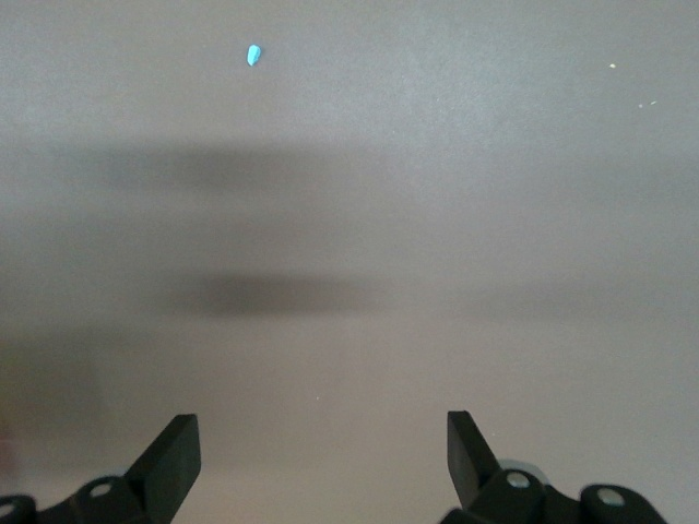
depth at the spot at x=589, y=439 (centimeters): 38.1
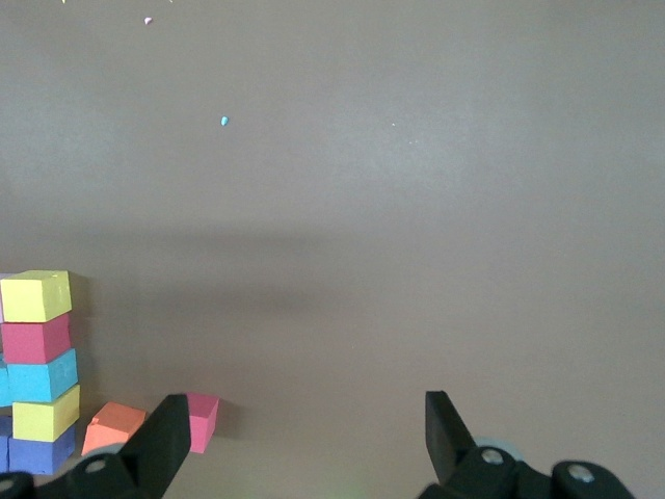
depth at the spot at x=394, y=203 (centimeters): 59.8
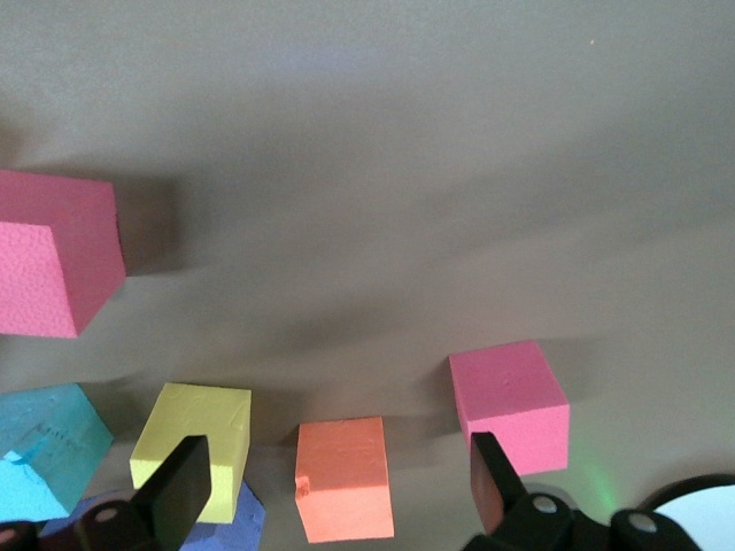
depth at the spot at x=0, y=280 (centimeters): 20.1
